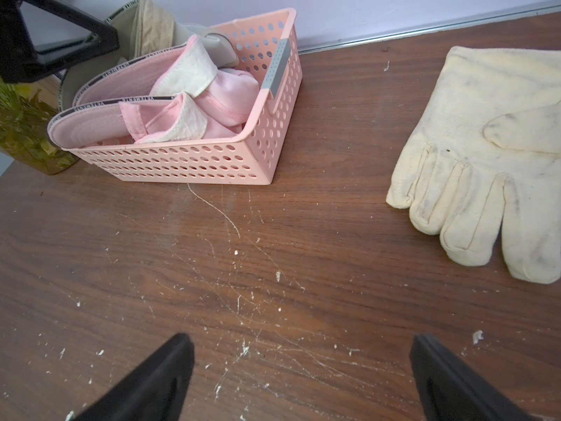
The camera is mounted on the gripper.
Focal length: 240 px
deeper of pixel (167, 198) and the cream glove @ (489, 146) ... pixel (167, 198)
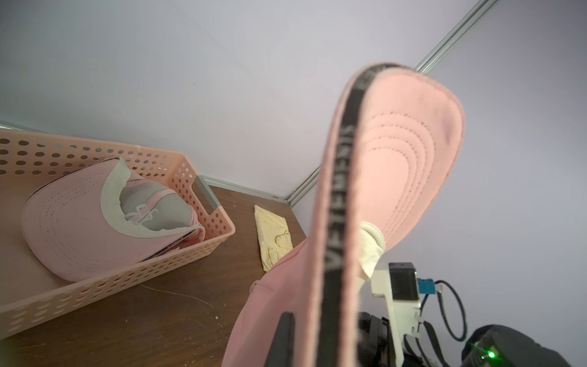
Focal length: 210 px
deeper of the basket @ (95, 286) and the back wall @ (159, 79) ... the back wall
